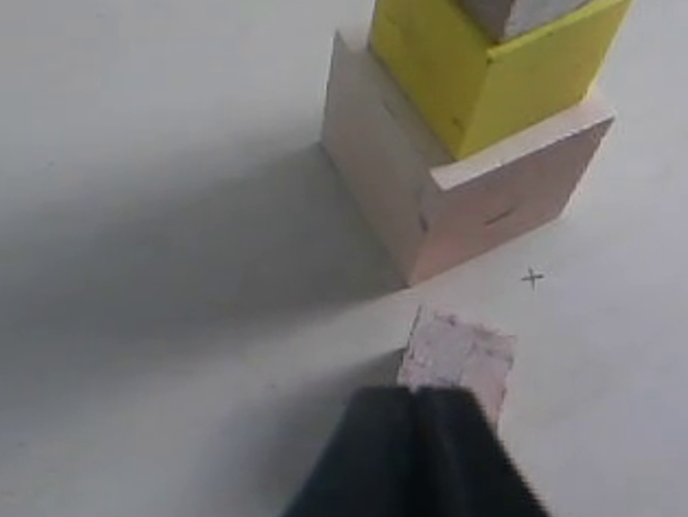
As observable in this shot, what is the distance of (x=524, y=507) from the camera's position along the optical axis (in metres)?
0.09

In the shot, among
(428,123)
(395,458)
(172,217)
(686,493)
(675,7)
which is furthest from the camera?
(675,7)

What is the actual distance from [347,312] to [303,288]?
0.067ft

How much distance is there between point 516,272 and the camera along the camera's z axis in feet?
1.49

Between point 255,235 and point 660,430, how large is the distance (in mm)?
181

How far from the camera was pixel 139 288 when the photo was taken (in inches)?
17.10

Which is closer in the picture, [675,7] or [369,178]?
[369,178]

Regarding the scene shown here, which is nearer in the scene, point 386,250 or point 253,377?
point 253,377

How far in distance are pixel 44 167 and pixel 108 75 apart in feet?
0.17

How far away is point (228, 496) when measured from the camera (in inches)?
15.80

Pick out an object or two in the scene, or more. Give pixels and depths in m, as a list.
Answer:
- smallest cube (456, 358): 0.388 m

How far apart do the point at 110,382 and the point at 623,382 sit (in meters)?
0.20

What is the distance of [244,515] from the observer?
0.40 m

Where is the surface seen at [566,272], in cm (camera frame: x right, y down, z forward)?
(9.5, 0.6, 45.5)

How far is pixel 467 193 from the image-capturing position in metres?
0.39

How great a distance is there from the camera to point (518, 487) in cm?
9.5

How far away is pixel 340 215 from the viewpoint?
0.46 meters

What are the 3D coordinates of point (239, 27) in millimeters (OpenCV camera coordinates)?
(-48, -107, 498)
